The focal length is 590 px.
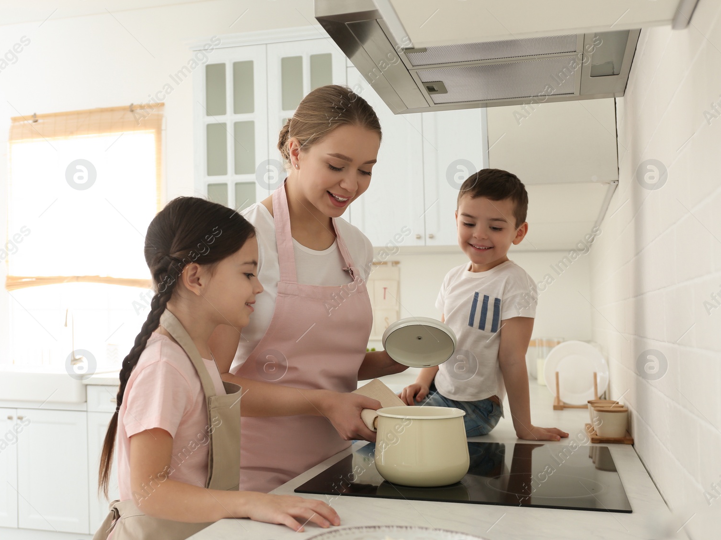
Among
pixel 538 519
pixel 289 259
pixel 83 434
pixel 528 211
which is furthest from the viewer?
pixel 83 434

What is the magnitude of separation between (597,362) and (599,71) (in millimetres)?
1048

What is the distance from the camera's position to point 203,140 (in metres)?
2.84

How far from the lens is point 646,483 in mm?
832

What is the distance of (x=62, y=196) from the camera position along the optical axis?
10.8 feet

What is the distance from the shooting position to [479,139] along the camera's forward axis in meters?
2.61

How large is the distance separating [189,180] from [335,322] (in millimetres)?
2281

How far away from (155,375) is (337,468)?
1.04 feet

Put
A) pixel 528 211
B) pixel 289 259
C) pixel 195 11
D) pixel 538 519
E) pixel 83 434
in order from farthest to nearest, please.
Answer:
pixel 195 11 → pixel 83 434 → pixel 528 211 → pixel 289 259 → pixel 538 519

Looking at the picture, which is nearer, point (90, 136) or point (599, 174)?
point (599, 174)

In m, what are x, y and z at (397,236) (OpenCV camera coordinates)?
(0.17, -0.15, 2.66)

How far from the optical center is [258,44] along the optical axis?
9.21ft

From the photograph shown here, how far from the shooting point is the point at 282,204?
1.10 m

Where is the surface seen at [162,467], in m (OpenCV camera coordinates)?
(-0.26, 0.26, 0.78)

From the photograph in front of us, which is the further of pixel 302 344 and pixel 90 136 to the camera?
pixel 90 136

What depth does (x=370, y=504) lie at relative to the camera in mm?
743

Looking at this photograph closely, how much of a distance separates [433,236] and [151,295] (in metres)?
1.50

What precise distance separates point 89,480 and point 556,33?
2.48m

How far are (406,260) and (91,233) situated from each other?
1.73m

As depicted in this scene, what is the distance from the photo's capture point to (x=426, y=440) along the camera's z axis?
78 cm

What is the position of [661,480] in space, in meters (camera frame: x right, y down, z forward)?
(0.40, 0.28, 0.78)

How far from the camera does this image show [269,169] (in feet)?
9.20
